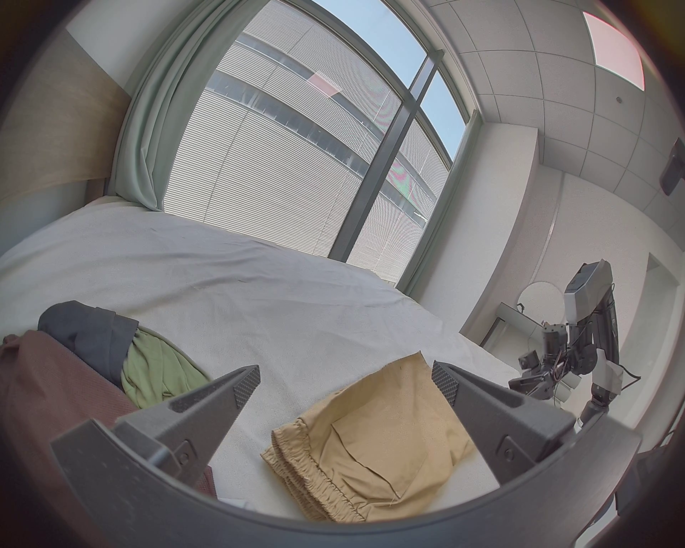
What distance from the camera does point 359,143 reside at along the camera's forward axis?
1.29 meters

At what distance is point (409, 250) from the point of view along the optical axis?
83.32 inches

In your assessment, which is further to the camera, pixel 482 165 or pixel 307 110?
pixel 482 165

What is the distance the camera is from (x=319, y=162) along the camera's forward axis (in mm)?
1184

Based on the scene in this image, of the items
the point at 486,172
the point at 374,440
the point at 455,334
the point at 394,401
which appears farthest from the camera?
the point at 486,172

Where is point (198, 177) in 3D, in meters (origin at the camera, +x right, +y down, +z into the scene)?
(-0.771, -0.519, 0.761)

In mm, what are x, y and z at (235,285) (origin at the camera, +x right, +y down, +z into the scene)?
(-281, 29, 445)

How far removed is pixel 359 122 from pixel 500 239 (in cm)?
177.7

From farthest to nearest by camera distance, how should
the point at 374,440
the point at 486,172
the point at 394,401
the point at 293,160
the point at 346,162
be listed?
the point at 486,172 → the point at 346,162 → the point at 293,160 → the point at 394,401 → the point at 374,440

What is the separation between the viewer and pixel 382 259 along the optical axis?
1.91 meters

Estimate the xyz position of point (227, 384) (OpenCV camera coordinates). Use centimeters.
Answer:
(-4.8, 4.6, 6.2)

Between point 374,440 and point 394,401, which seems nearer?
point 374,440

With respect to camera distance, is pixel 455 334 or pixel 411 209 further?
pixel 411 209

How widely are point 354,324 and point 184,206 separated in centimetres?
105.4

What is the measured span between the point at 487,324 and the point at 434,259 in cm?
114.5

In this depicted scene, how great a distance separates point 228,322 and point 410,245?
209.4 centimetres

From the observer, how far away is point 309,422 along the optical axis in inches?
5.87

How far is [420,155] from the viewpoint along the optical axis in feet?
5.37

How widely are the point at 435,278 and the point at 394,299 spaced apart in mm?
1190

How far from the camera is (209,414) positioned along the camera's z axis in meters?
0.05

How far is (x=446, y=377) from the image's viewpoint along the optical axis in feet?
0.25

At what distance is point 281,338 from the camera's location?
0.35 m

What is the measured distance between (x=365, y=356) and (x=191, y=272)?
18.88 inches
